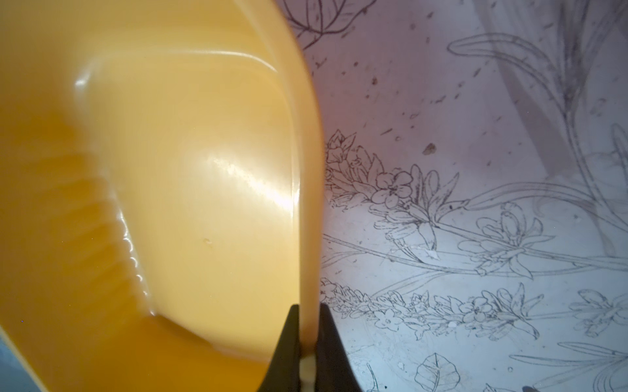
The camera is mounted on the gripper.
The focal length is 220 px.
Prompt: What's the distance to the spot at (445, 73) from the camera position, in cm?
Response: 10.1cm.

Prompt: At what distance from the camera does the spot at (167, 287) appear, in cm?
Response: 16.7cm.

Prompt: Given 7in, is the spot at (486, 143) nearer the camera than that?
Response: Yes.

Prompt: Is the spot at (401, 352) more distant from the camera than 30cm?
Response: No.

